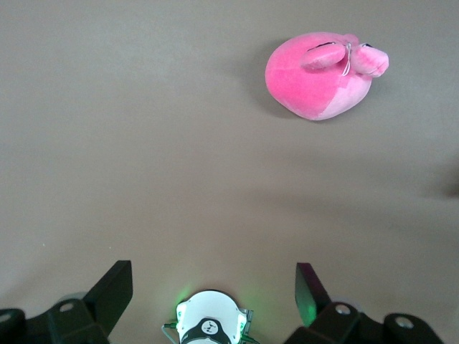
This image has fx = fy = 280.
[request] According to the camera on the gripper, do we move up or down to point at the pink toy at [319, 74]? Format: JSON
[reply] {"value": "up"}
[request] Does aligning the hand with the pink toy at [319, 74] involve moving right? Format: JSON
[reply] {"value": true}
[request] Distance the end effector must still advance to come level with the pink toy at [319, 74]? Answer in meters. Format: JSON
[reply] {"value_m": 0.284}
